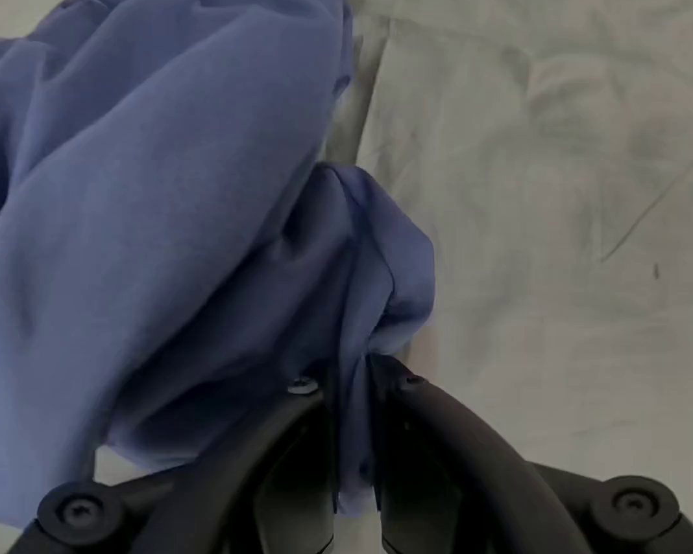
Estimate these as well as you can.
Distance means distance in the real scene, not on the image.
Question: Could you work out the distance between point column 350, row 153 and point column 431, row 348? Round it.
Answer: Around 3 inches.

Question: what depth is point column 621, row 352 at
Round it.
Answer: Around 5 inches.

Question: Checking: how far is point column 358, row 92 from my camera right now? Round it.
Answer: Around 6 inches.

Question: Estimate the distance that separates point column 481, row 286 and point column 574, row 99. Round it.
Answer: Around 4 inches.

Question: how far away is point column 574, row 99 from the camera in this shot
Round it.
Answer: Around 5 inches.

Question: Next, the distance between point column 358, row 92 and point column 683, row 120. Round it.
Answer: Around 7 inches.

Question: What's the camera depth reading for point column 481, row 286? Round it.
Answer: Around 5 inches.

